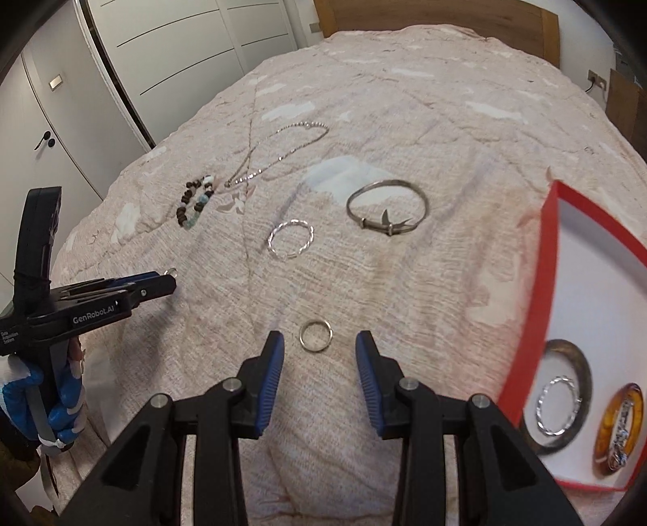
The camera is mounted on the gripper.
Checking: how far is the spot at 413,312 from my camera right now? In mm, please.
139

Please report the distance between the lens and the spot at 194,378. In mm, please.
161

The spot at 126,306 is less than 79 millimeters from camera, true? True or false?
False

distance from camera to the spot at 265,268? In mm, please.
188

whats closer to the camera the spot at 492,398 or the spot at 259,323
spot at 492,398

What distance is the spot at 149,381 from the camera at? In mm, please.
166

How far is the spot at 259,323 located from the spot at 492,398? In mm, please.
156

